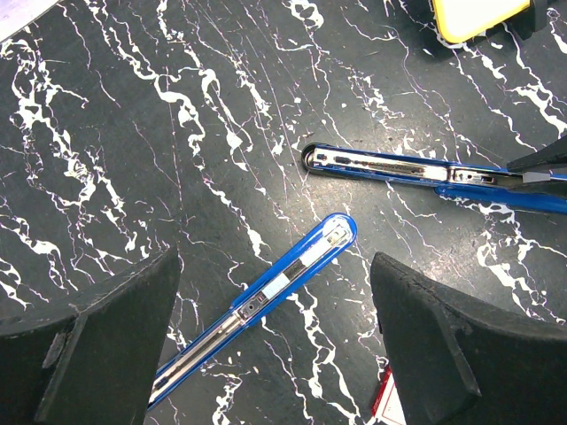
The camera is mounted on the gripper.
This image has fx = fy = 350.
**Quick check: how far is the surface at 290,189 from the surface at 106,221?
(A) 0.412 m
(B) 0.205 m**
(B) 0.205 m

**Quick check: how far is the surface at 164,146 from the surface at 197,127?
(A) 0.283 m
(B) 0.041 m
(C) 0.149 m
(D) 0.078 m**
(B) 0.041 m

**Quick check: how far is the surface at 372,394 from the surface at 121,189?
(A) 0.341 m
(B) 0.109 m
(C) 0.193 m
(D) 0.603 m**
(A) 0.341 m

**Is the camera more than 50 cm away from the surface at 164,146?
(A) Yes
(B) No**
(B) No

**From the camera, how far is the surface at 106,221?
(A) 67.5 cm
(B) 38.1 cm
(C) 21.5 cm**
(B) 38.1 cm

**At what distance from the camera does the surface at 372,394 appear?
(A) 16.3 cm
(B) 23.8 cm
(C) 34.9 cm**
(C) 34.9 cm

